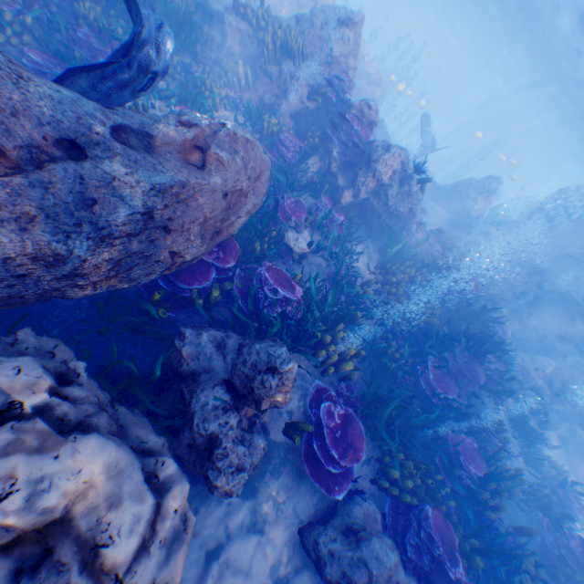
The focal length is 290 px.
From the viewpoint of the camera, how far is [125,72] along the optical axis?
14.4 ft

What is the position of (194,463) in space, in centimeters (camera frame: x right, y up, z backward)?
(-125, -221, -377)

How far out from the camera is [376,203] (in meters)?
9.22

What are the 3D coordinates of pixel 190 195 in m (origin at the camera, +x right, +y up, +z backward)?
(-1.50, 1.42, -4.29)

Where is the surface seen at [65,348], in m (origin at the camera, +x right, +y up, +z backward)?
(-1.96, -0.48, -2.52)

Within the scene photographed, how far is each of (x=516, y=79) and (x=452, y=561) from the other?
45.6m

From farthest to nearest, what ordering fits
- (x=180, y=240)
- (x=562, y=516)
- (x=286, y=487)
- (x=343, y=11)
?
(x=343, y=11) > (x=562, y=516) > (x=286, y=487) > (x=180, y=240)

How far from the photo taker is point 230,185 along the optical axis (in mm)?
4902

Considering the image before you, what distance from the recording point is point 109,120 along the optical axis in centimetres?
379

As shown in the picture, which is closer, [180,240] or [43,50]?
[180,240]

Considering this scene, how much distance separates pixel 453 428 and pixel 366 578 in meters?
5.29

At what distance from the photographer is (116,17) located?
7.49 meters

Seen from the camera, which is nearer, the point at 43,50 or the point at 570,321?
the point at 43,50

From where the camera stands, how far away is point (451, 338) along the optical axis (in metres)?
8.34

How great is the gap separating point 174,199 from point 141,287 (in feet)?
6.35

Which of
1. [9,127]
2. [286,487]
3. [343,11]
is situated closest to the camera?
[9,127]

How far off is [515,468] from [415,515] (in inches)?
217

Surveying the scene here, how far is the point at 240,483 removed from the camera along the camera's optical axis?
11.8 ft

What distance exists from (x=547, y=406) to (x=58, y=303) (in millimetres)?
18667

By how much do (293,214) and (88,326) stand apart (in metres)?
5.35

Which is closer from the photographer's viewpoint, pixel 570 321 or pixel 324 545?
pixel 324 545

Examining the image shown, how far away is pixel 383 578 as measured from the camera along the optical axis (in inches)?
172

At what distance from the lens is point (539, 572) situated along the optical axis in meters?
6.67
